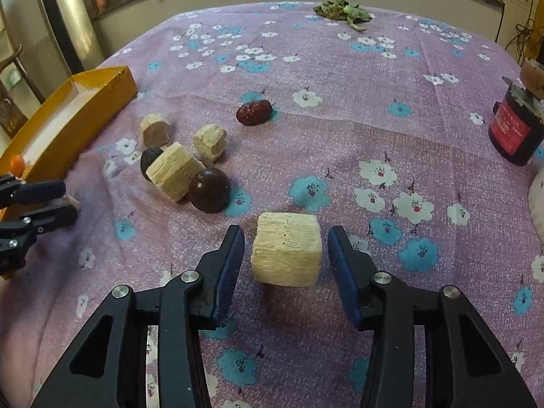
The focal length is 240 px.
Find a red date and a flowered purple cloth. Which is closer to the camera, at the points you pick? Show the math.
Red date: at (254, 113), depth ≈ 18.6 cm
Flowered purple cloth: at (364, 85), depth ≈ 22.1 cm
Comparison: 18.6 < 22.1
Closer to the camera: red date
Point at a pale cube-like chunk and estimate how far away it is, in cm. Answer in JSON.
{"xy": [286, 249], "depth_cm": 9.8}
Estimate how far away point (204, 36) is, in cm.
37.0
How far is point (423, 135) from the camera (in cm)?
17.1
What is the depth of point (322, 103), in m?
0.20
